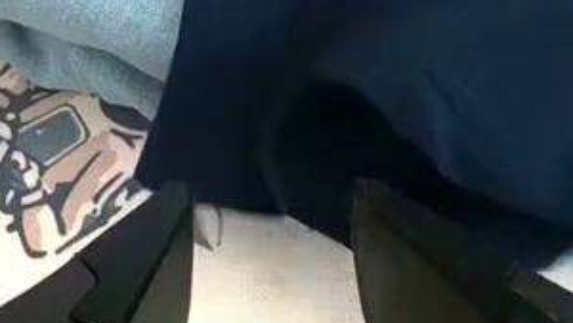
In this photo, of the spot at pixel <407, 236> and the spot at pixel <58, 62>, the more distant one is the spot at pixel <58, 62>.
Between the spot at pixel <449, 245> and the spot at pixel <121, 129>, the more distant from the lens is the spot at pixel <121, 129>.
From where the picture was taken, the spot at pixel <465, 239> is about 3 in away.
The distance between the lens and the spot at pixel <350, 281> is 7 in.
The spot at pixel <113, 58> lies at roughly 7 in from the camera.
